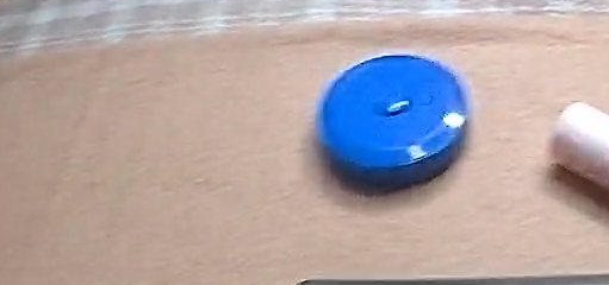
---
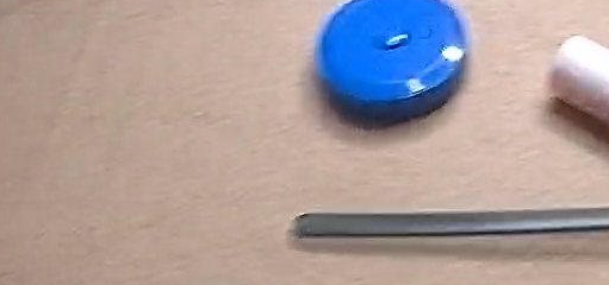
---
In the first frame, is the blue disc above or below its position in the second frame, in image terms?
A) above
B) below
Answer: B
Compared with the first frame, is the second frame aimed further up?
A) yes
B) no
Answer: B
